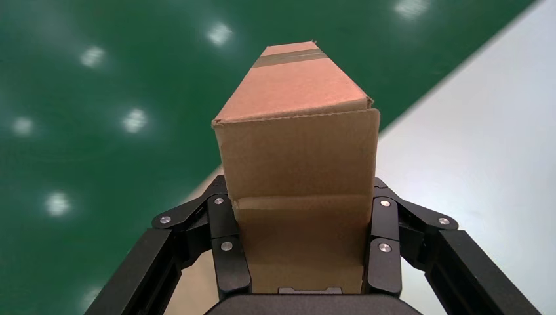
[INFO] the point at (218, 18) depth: 48.4 centimeters
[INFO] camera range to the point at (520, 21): 51.4 centimeters
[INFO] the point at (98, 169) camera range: 46.7 centimeters
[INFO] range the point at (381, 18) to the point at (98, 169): 59.4 centimeters
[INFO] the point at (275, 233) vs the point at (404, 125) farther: the point at (404, 125)
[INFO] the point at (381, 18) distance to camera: 56.9 centimeters
